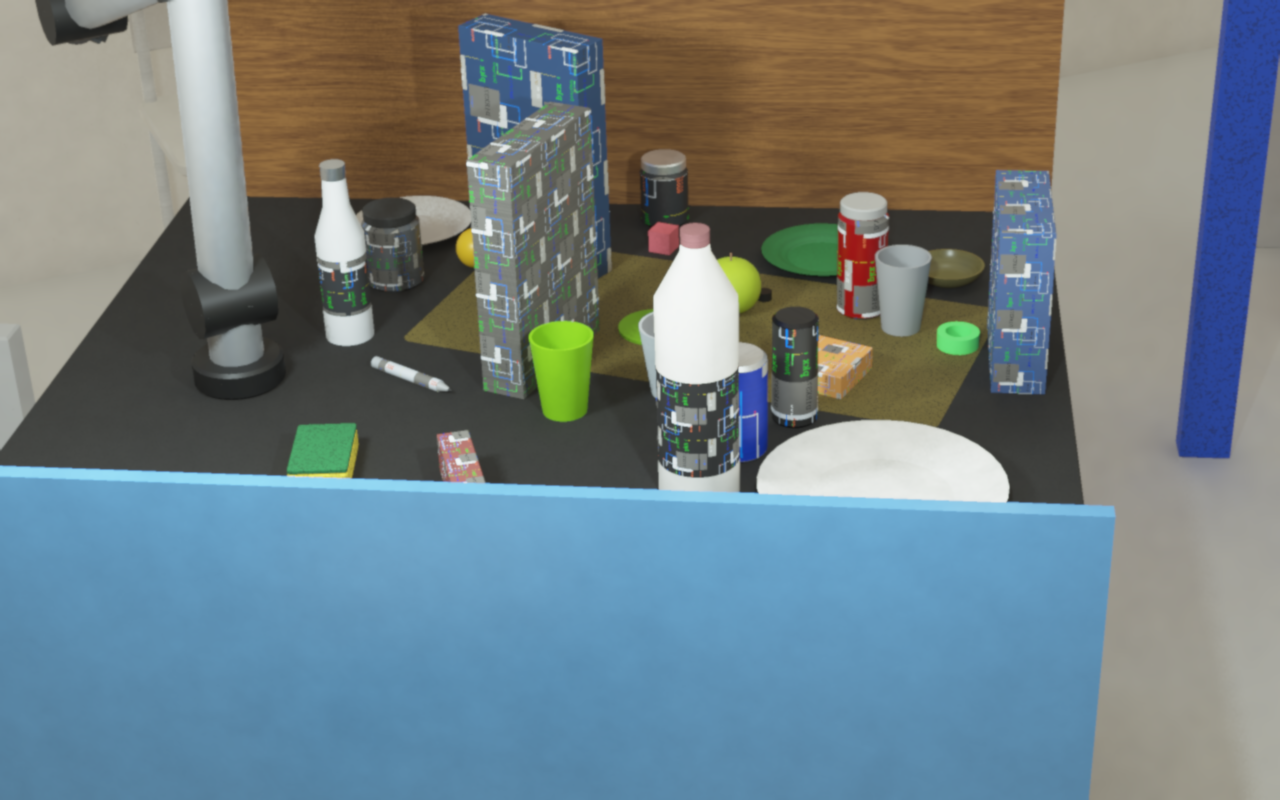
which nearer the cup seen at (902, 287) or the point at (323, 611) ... The point at (323, 611)
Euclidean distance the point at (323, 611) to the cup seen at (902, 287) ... 0.82 meters
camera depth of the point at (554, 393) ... 2.44 meters
